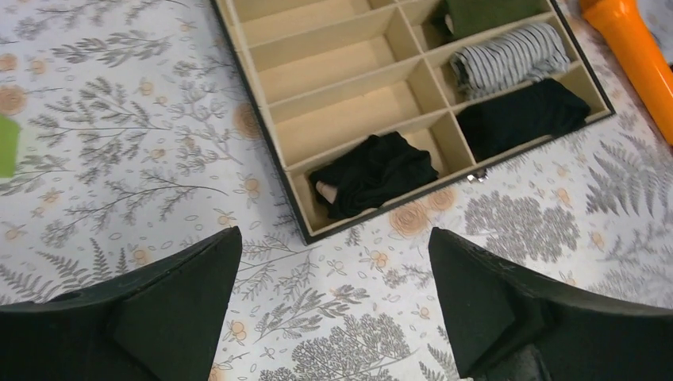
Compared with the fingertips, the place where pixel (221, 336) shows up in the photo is lower.
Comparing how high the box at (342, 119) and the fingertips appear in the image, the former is higher.
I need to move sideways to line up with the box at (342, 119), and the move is 0.006 m to the right.
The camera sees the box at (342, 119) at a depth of 0.346 m.
